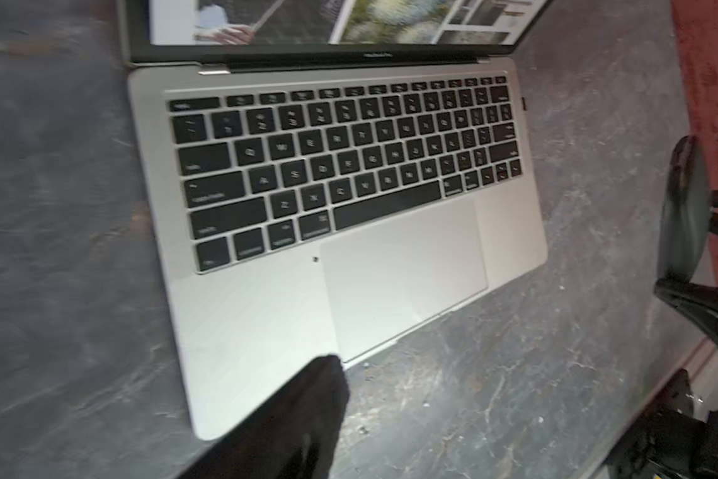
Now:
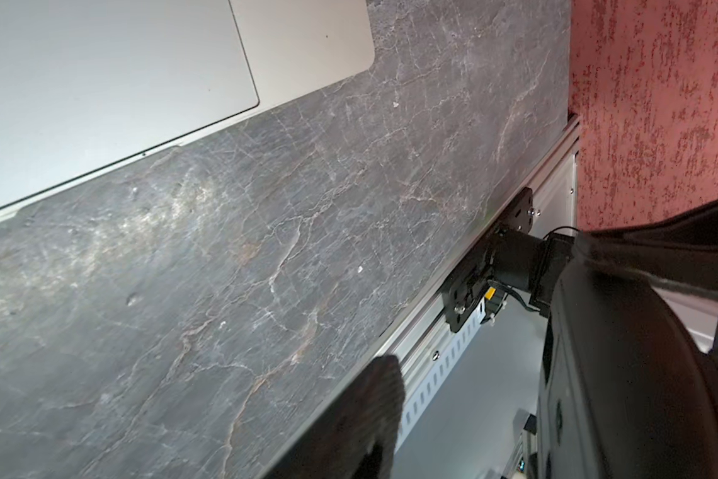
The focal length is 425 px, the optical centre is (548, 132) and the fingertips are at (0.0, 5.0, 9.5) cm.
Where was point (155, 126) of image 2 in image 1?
[444, 298]
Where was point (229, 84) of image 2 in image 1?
[474, 275]
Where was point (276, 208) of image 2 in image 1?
[492, 358]
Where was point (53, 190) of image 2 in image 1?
[405, 332]
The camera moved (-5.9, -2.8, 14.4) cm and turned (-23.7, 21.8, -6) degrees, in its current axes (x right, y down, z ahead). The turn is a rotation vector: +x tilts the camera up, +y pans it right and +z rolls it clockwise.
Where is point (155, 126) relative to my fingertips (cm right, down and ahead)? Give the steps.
Match in image 1: (444, 298)
Lens distortion: small
Without the rotation = (444, 298) rotated by (23.7, -21.8, 6) degrees = (248, 103)
Parallax in x = 248 - 155 = 93 px
Pixels from centre = 248 - 548 = -300 px
Depth = (focal length × move right - pixels from centre × move ahead) / parallax = (425 × (-5.9) - (-300) × 14.4) / 93 = (-2507.5 - (-4320)) / 93 = 1812.5 / 93 = 19.5 cm
Right of the camera = (x - centre x) × depth / focal length = (155 - 548) × 19.5 / 425 = -18.0 cm
Down from the camera = (y - centre y) × depth / focal length = (126 - 132) × 19.5 / 425 = -0.3 cm
Offset = (right, down, depth) - fingertips = (-18.0, -0.3, 19.5) - (0.0, 5.0, 9.5) = (-18.0, -5.3, 10.0) cm
Between the fingers? no
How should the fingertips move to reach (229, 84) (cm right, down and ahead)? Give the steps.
Match in image 1: (474, 275)
Lens distortion: small
Without the rotation = (474, 275) rotated by (23.7, -21.8, 6) degrees = (286, 81)
Parallax in x = 286 - 229 = 57 px
Pixels from centre = 286 - 548 = -262 px
Depth = (focal length × move right - pixels from centre × move ahead) / parallax = (425 × (-5.9) - (-262) × 14.4) / 57 = (-2507.5 - (-3772.8)) / 57 = 1265.3 / 57 = 22.2 cm
Right of the camera ≈ -16.7 cm
Down from the camera ≈ -2.3 cm
Offset = (right, down, depth) - fingertips = (-16.7, -2.3, 22.2) - (0.0, 5.0, 9.5) = (-16.7, -7.3, 12.7) cm
Between the fingers? no
